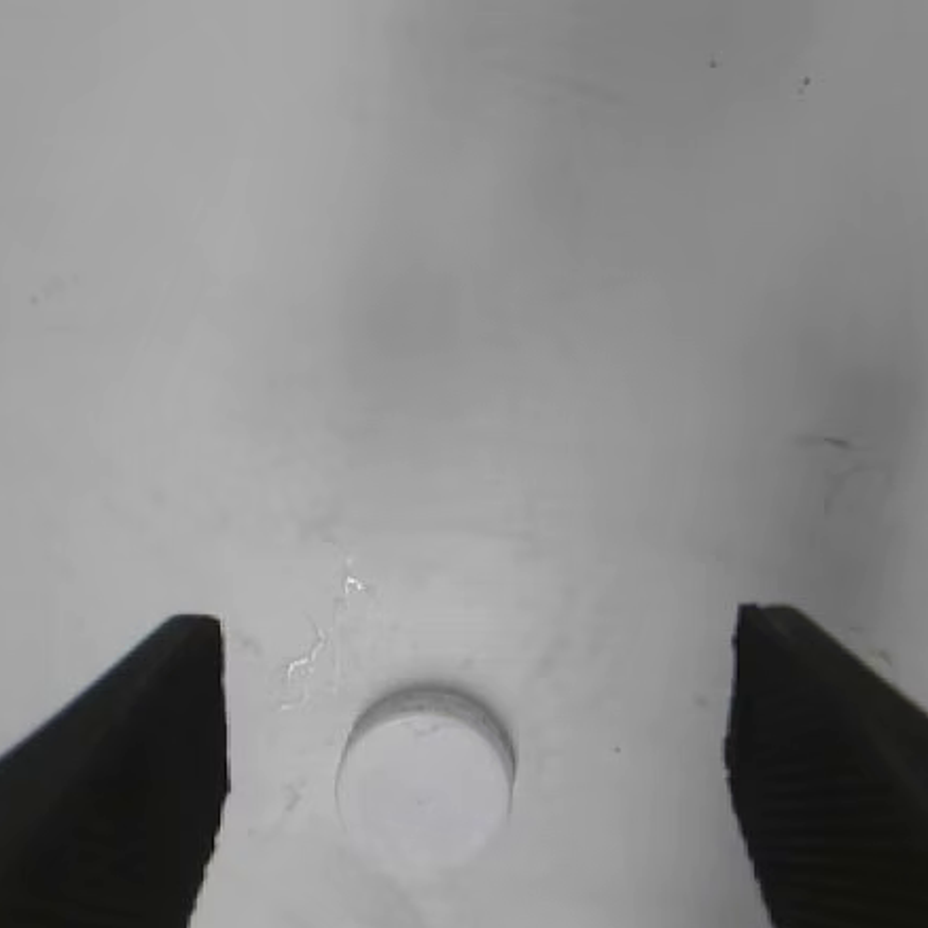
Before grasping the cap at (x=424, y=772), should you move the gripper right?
no
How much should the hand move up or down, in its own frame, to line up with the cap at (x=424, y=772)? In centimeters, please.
down 8.5
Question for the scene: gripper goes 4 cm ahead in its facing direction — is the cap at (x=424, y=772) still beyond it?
yes
